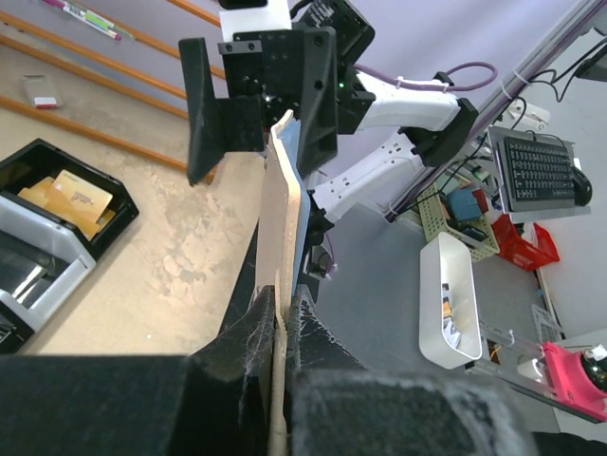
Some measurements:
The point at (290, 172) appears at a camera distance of 12.7cm.
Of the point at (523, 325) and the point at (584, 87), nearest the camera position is the point at (584, 87).
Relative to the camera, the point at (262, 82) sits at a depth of 32.7cm.
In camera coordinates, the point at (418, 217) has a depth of 111.6cm.
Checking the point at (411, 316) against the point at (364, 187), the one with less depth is the point at (364, 187).
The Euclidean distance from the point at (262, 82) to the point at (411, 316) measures 67.3cm.
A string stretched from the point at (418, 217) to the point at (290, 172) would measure 104.7cm.
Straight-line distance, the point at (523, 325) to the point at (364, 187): 251.2cm.
